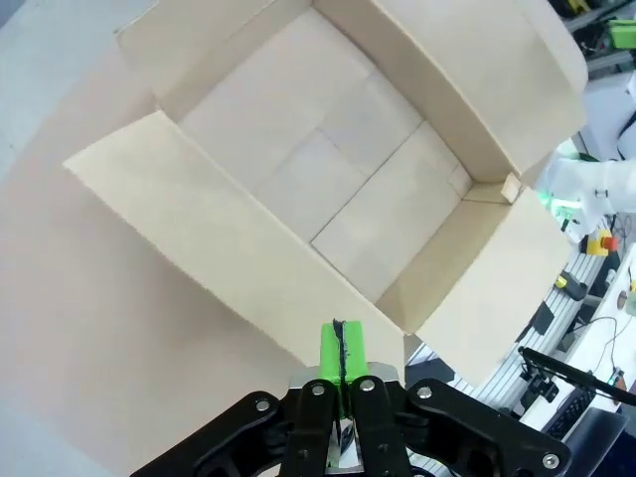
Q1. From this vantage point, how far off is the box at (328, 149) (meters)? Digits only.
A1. 0.442

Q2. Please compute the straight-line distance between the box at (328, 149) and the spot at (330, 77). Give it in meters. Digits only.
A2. 0.098

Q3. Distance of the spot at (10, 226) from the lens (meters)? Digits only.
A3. 0.343

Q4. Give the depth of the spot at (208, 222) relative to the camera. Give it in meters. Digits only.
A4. 0.271

